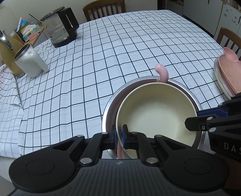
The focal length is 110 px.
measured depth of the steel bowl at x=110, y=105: 8 inches
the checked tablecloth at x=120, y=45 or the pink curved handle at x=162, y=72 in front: the pink curved handle
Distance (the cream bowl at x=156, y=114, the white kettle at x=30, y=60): 17 inches
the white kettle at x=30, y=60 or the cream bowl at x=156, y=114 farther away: the white kettle
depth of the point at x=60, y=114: 11 inches
